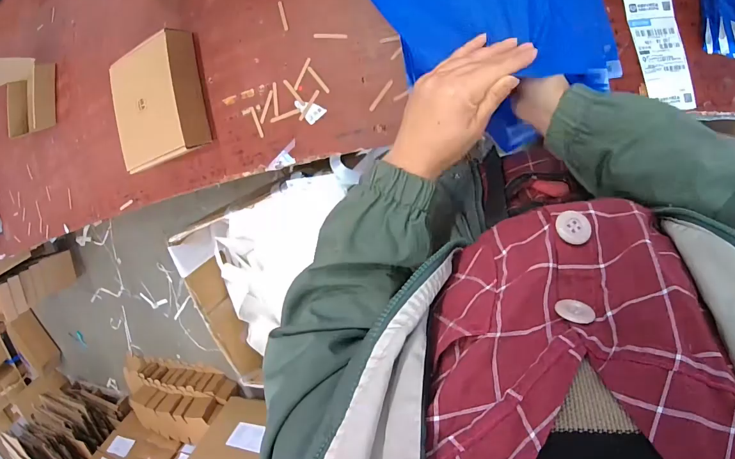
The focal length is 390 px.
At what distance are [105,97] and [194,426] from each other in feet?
6.16

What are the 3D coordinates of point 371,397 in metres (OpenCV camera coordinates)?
(0.001, 0.085, 0.188)

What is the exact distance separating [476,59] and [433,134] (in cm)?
7.5

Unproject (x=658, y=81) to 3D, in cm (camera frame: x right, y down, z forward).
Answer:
(38.0, -21.0, 39.1)

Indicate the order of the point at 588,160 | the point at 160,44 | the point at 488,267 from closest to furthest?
1. the point at 488,267
2. the point at 588,160
3. the point at 160,44

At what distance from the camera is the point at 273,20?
0.50m

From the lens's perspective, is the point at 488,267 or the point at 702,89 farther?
the point at 702,89

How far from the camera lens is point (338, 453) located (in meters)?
0.17

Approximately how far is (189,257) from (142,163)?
362 millimetres

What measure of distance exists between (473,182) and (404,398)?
1.047 ft

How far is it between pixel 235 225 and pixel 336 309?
658 millimetres

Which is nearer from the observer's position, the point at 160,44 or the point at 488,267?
the point at 488,267

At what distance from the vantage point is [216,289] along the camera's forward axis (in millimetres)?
951

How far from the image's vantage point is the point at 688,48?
358 millimetres

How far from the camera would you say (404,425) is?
178 mm

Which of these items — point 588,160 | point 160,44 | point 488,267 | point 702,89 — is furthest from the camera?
point 160,44

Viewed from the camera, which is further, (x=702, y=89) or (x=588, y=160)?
(x=702, y=89)

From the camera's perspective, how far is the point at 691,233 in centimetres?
17.9

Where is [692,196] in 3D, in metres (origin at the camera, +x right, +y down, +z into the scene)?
(0.250, -0.030, 0.228)

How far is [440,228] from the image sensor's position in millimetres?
402

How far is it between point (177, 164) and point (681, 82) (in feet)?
2.58

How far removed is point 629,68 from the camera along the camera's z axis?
398mm

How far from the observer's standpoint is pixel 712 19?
295 mm
